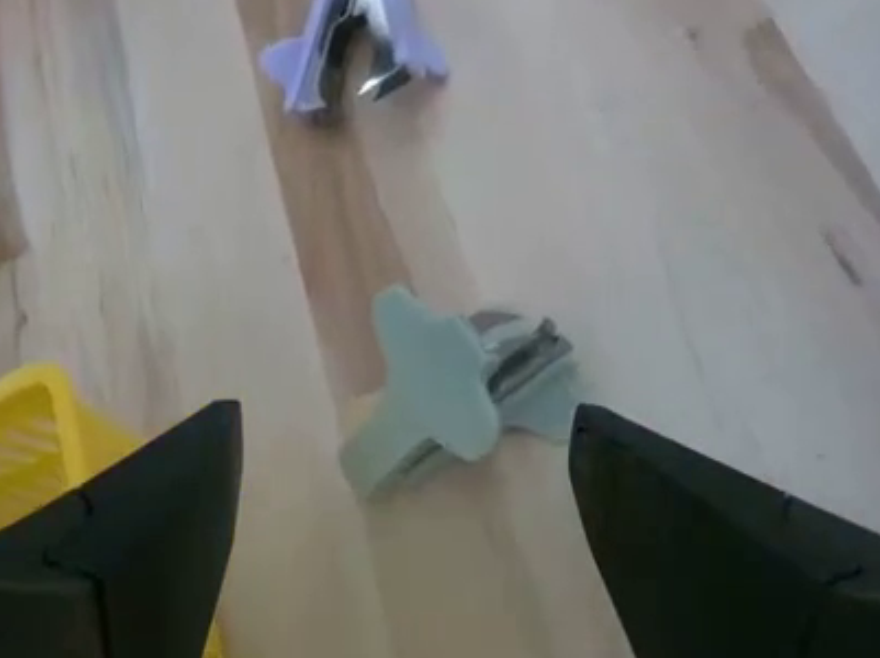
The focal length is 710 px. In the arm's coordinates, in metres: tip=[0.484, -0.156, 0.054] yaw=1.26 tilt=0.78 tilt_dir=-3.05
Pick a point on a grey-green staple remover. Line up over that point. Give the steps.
Grey-green staple remover: pixel (455, 389)
Where the gripper would land: (443, 451)
Offset right in the image ≈ 0.003 m
Offset up in the image ≈ 0.011 m
Image right, in the arm's axes = (cos(yaw), sin(yaw)) = (cos(1.26), sin(1.26)) = (0.306, 0.952)
Image up, in the arm's axes = (-sin(yaw), cos(yaw)) = (-0.952, 0.306)
Move = offset right × image right + offset up × image up = 0.003 × (0.306, 0.952) + 0.011 × (-0.952, 0.306) = (-0.010, 0.006) m
Goal = tip + move = (0.484, -0.156) + (-0.010, 0.006) = (0.474, -0.150) m
Length of the move = √((-0.010)² + 0.006²) = 0.012 m
Already lined up (within 0.02 m)? 0.012 < 0.02, so yes
